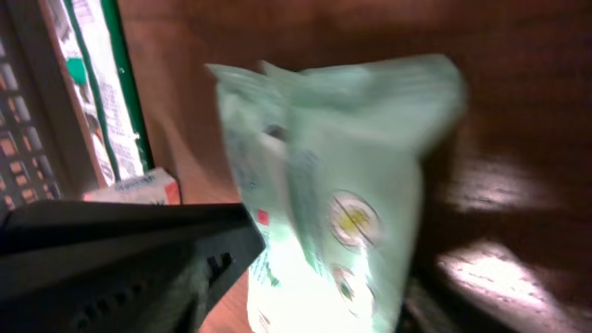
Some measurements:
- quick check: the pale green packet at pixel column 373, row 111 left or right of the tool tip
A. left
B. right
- B
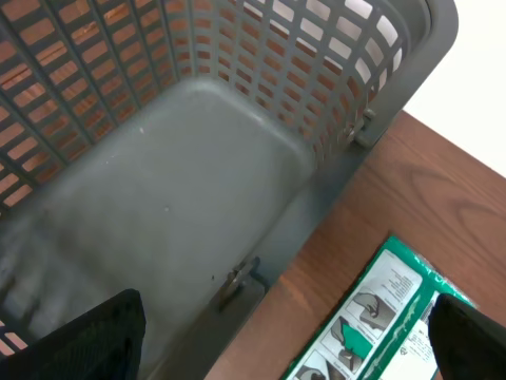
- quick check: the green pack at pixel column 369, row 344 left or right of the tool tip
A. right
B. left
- A
